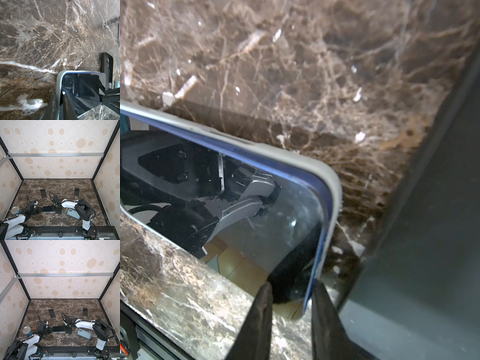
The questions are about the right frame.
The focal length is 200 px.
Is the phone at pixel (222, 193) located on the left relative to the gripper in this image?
Yes.
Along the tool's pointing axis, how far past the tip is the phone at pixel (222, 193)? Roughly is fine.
0.02 metres.
